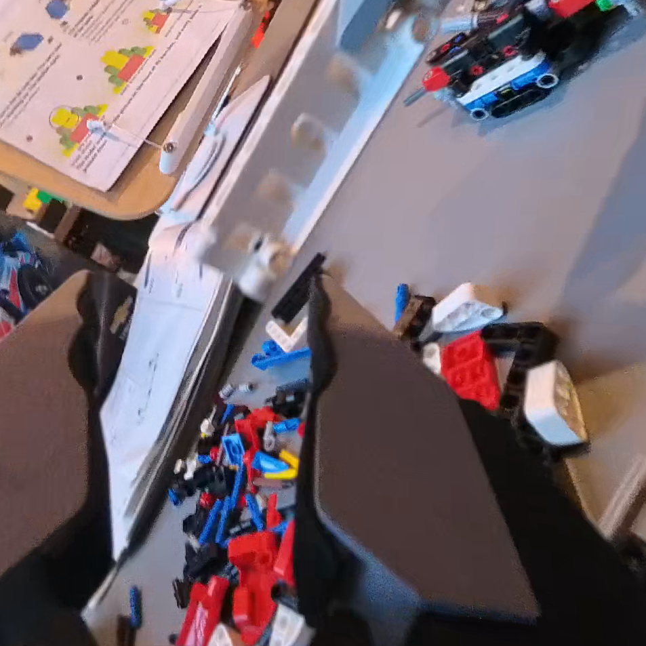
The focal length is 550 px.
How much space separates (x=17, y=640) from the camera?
59 millimetres

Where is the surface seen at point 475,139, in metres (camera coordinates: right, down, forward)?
(0.067, -0.087, 0.285)

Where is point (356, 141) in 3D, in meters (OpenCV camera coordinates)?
(0.006, -0.047, 0.147)

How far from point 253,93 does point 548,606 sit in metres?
0.679

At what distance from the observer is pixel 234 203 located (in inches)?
5.62

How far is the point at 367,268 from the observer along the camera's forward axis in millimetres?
296

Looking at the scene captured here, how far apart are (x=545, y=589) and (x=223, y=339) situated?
0.298 metres

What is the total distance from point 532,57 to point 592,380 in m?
0.141

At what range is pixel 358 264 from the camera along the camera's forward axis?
30.5cm

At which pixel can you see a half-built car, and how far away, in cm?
(527,38), 24.2 cm

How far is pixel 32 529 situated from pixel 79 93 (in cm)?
56.7

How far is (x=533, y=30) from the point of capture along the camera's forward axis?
0.799ft

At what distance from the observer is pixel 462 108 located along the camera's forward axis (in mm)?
287

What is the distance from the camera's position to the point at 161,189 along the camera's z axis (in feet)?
1.660

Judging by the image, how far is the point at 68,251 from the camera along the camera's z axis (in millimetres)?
513
